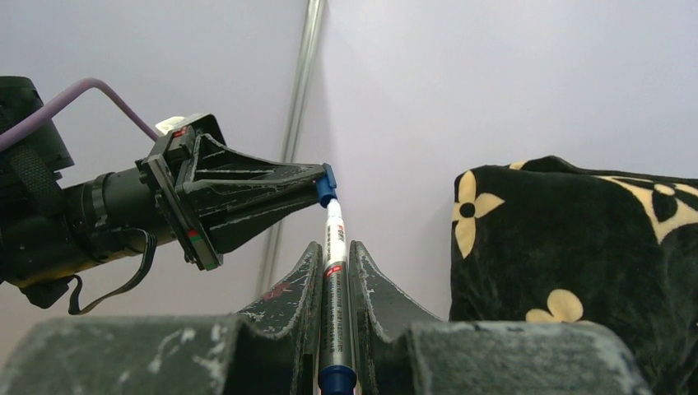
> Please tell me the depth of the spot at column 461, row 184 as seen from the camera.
approx. 687 mm
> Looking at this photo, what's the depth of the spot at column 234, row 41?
approx. 792 mm
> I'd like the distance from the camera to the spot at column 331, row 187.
approx. 212 mm
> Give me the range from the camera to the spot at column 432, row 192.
approx. 792 mm
